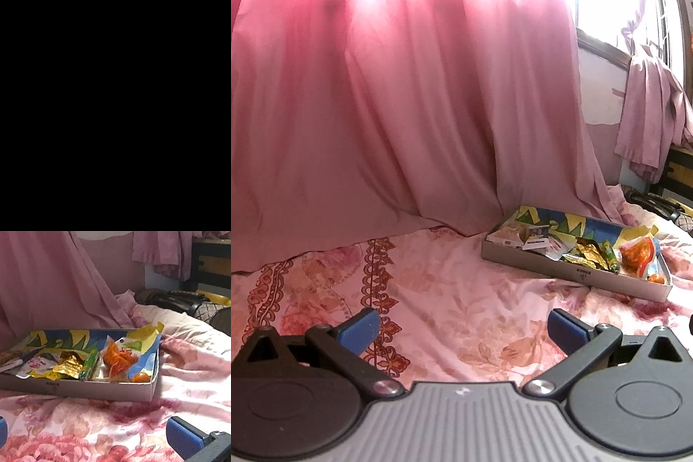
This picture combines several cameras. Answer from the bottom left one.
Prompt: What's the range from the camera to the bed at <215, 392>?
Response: 0.423 m

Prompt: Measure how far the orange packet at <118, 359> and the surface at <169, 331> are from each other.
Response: 0.218 m

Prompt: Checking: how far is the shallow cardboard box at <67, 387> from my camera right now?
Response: 0.405 m

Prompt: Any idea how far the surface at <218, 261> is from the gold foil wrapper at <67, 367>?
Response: 0.774 m

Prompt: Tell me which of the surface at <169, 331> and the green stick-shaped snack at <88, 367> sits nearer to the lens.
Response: The green stick-shaped snack at <88, 367>

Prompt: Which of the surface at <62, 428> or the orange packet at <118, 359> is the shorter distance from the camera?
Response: The surface at <62, 428>

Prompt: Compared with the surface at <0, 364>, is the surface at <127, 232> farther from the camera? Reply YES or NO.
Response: YES

